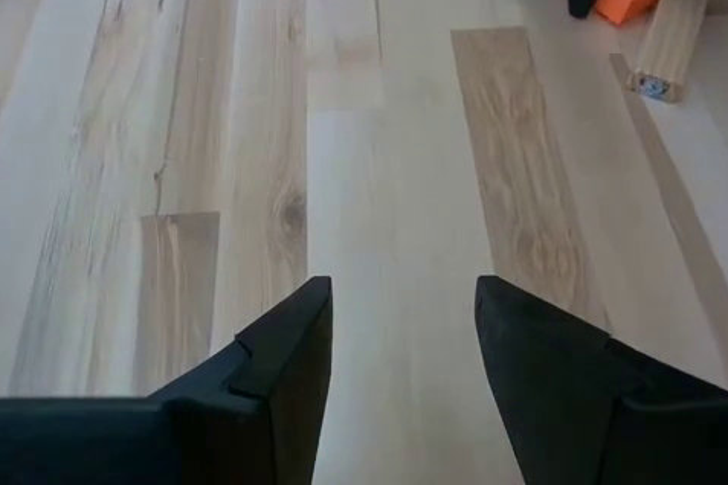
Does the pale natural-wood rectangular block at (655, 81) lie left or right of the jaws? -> right
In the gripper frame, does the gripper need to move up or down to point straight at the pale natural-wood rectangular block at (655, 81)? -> up
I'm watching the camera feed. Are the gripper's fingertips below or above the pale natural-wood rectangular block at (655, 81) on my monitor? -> below
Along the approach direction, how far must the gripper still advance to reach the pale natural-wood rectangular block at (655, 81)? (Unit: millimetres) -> 179
